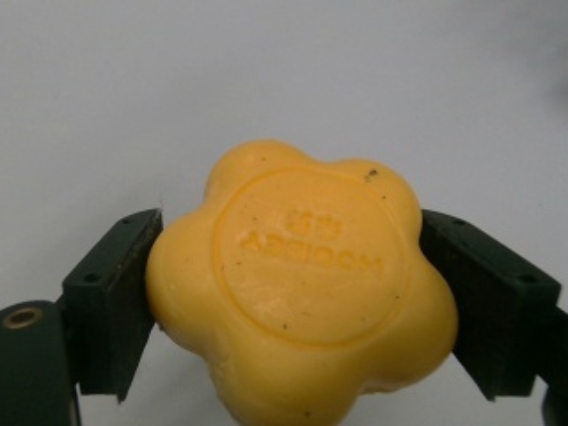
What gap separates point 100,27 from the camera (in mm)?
217

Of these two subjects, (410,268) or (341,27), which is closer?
(410,268)

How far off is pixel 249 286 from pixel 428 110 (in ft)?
0.59

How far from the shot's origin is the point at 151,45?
0.21m

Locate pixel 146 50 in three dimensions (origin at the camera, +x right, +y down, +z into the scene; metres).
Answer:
(-0.079, -0.093, 0.213)

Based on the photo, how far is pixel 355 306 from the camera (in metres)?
0.07

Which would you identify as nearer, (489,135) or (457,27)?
(489,135)

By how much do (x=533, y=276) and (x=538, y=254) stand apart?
0.14 metres

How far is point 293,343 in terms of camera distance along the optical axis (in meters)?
0.07

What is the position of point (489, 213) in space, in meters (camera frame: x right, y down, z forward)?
(0.096, 0.000, 0.191)

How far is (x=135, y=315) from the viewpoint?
7.4 centimetres

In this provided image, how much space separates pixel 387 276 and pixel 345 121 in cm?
14.6

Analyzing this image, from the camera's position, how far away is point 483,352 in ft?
0.25

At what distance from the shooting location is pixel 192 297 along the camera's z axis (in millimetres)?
69

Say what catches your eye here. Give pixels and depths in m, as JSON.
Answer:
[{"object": "orange flower-shaped soap", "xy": [300, 277], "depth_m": 0.070}]

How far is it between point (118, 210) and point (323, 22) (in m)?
0.17

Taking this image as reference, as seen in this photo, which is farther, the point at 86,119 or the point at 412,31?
the point at 412,31

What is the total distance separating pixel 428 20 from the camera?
24.5cm
